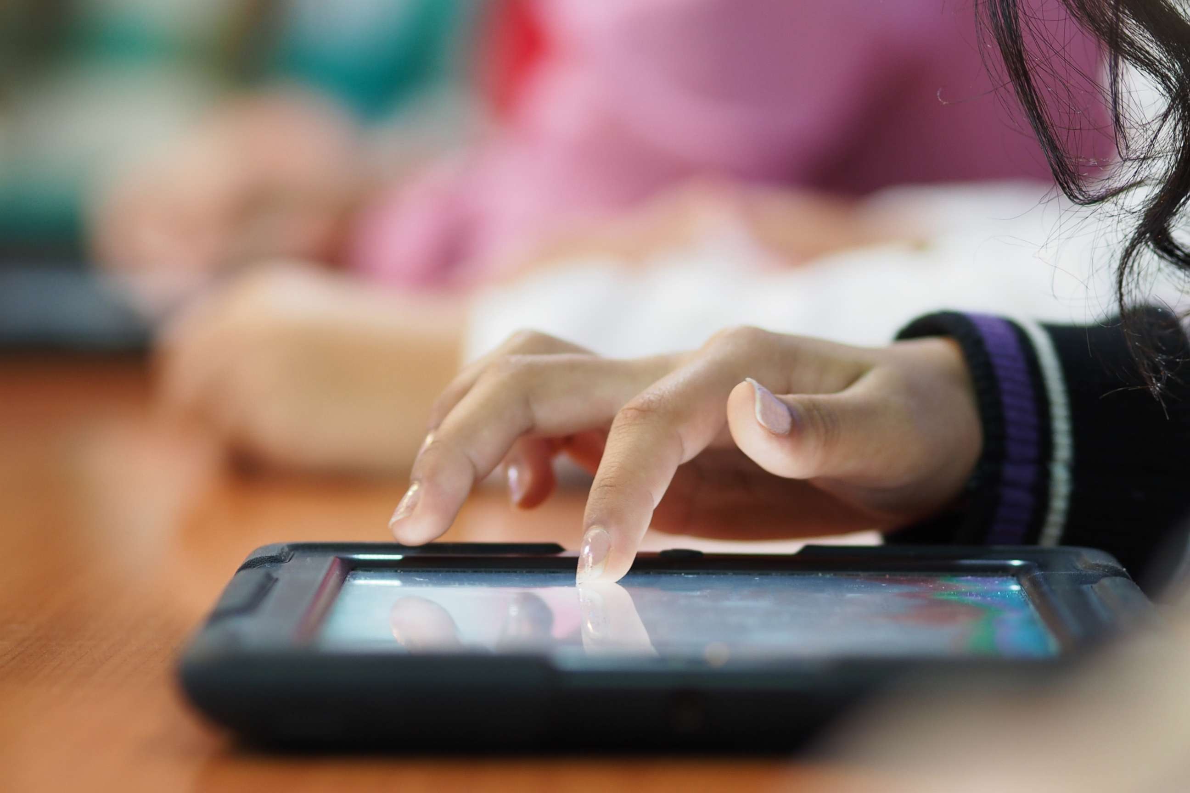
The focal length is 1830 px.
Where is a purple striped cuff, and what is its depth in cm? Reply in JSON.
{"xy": [1015, 431], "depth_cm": 49.3}
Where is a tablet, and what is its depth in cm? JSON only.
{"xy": [622, 643], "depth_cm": 38.0}
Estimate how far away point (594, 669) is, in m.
0.364
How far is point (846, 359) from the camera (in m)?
0.494
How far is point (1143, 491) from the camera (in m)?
0.499
